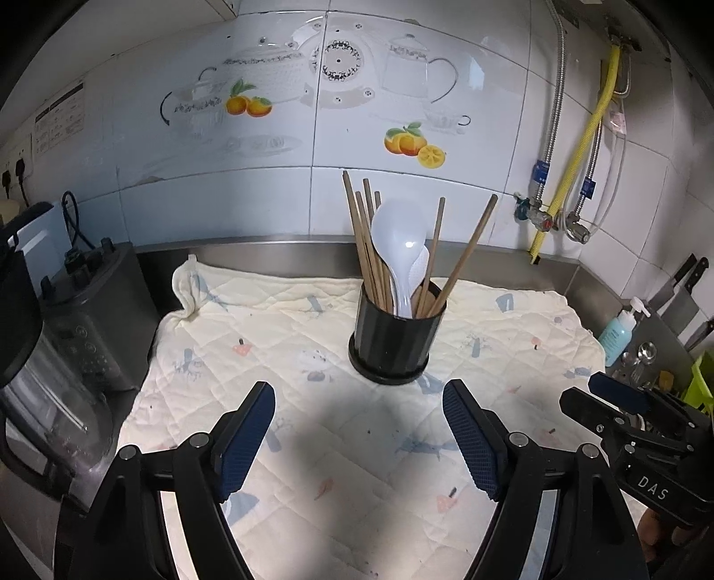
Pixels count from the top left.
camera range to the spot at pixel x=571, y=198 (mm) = 399
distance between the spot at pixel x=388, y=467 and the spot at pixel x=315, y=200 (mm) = 366
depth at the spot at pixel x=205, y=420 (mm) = 267
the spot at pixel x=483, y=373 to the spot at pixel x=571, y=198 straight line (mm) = 406
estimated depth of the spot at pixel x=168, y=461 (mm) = 62
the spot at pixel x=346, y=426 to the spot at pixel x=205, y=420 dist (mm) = 167
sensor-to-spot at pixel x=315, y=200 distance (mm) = 382
